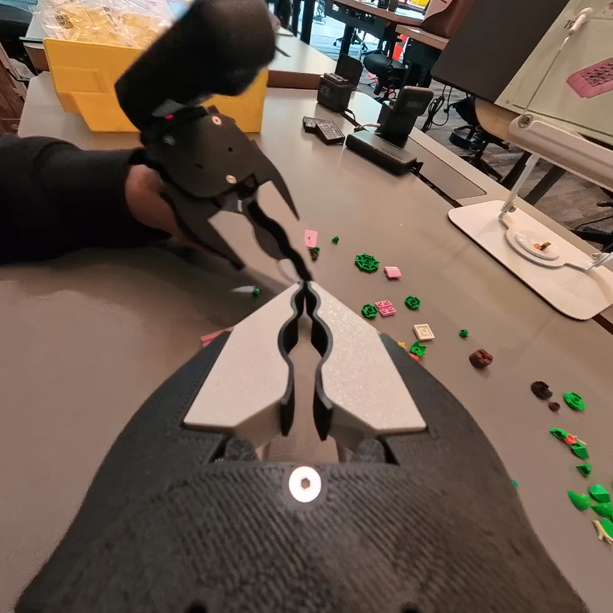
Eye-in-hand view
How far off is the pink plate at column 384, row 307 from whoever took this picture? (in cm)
26.8cm.

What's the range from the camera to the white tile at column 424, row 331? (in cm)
The depth is 25.7cm.

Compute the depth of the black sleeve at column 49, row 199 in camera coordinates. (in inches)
Around 8.6in.

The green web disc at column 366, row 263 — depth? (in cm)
30.4cm.

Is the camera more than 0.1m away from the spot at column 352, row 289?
yes

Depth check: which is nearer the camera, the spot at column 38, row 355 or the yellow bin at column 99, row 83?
The spot at column 38, row 355 is the nearer one.

